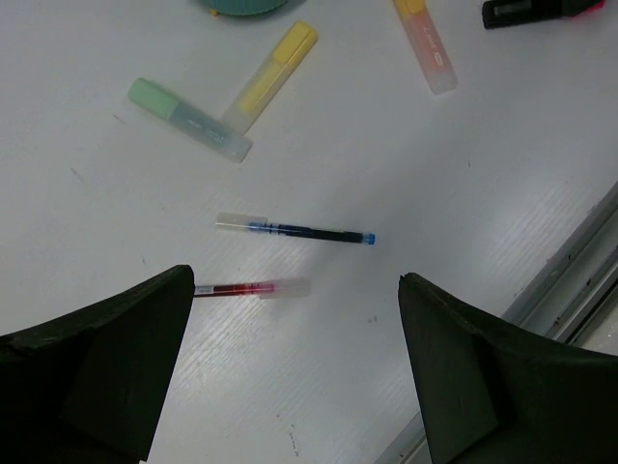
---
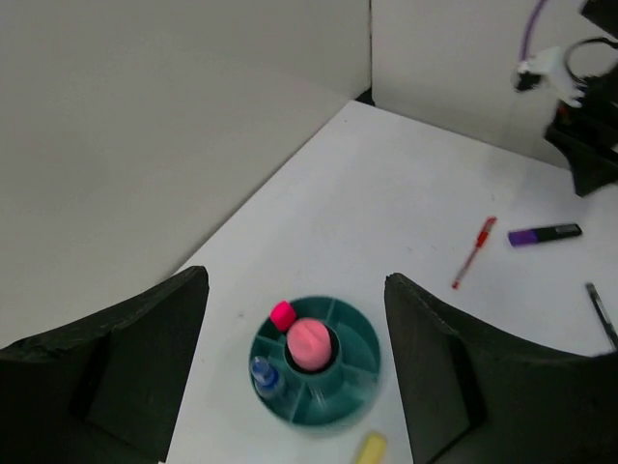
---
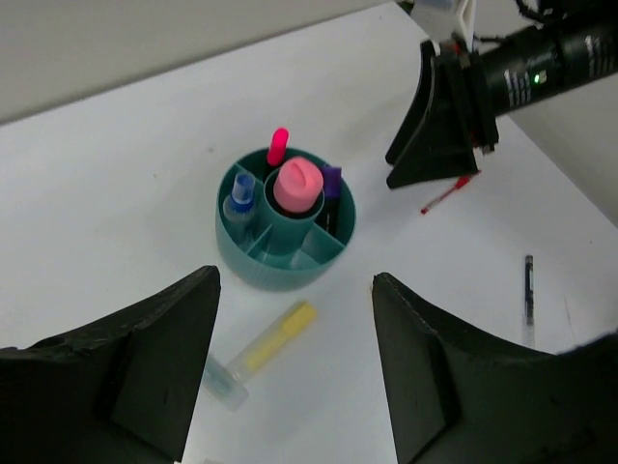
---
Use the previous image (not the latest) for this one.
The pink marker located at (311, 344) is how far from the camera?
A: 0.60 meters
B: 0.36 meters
B
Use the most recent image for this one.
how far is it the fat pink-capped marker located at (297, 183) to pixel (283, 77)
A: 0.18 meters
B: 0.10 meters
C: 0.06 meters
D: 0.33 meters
D
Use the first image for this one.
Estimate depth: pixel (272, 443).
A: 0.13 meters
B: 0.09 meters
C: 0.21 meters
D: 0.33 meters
D
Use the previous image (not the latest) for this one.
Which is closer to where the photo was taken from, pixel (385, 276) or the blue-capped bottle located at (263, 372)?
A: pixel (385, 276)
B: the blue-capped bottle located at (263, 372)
B
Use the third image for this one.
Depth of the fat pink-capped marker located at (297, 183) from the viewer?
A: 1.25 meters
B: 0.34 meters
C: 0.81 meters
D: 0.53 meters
B
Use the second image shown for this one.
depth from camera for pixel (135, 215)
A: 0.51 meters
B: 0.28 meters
A
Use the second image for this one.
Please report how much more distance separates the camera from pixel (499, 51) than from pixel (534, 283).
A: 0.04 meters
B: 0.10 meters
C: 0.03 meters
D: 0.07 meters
B
